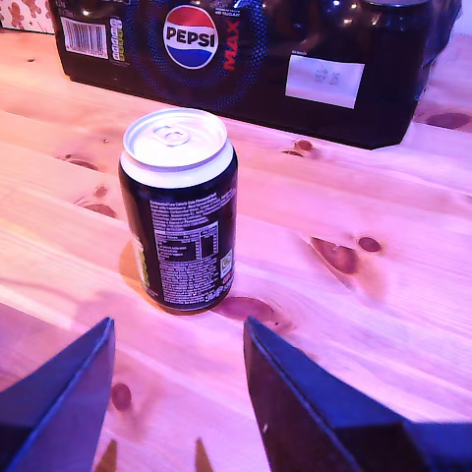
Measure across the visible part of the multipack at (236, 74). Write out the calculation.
Real span ≈ 38.0 cm
Edges: (67, 74), (428, 74)
Apparent span = 428 - 67 = 361 px
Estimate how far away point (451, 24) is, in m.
0.387
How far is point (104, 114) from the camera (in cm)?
48.0
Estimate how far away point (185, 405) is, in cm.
24.5
